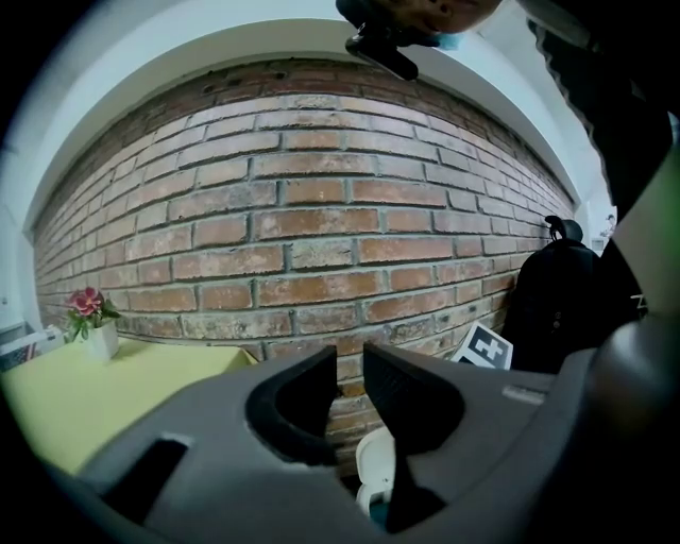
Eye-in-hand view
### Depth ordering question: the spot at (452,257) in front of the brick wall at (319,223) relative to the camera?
No

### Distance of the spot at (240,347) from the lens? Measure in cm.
25 cm

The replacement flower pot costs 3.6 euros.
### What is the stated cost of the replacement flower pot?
The stated cost of the replacement flower pot is 3.6 euros.

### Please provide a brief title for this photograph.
Gripper Before a Curved Interior View

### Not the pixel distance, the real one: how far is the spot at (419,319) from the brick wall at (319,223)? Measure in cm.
29 cm

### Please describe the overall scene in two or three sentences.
A wide, fisheye view shows a grey and black gripper in front of a brick wall. To the left, a flowering plant in a white pot stands on a yellow-green surface, while a black bag-like object and a marker with a white cross are visible to the right. Part of a person or of dark equipment appears along the upper right edge.

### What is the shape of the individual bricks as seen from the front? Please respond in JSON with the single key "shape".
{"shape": "rectangular"}

